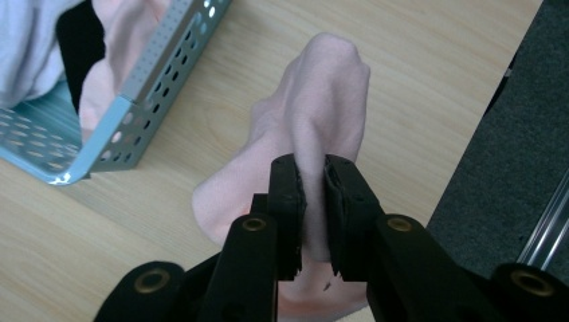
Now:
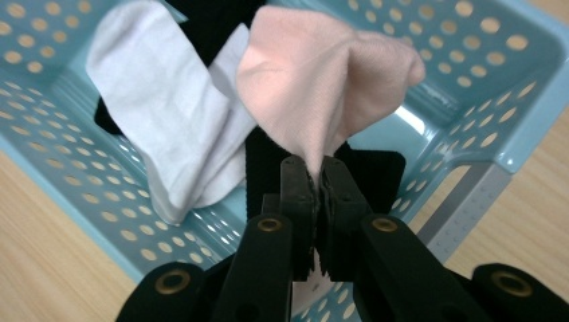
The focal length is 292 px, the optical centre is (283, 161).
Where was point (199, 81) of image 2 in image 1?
out of view
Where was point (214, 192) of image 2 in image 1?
[43, 83]
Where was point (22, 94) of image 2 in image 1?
out of view
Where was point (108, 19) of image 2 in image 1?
out of view
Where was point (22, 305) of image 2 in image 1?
out of view
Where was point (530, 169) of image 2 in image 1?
[296, 25]
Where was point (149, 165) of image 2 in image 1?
out of view
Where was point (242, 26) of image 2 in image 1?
out of view
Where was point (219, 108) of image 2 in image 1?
[20, 2]
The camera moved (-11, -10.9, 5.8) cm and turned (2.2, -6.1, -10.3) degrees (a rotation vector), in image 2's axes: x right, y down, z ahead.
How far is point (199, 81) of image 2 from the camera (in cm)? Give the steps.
Match in image 1: out of view, so can't triangulate
Estimated depth ≈ 19.5 cm
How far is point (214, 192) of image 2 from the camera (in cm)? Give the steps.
Match in image 1: (43, 83)
Lens distortion: small
Without the rotation = (43, 83) rotated by (-2.2, 6.1, 10.3) degrees = (108, 65)
Shift in y = 65 − 192 = -127 px
Pixels from centre = 65 − 161 = -96 px
Depth = (focal length × move down − pixels from centre × move ahead) / shift = (292 × (-10.9) − (-96) × 5.8) / (-127) = (-3182.8 − (-556.8)) / (-127) = -2626 / (-127) = 20.7 cm
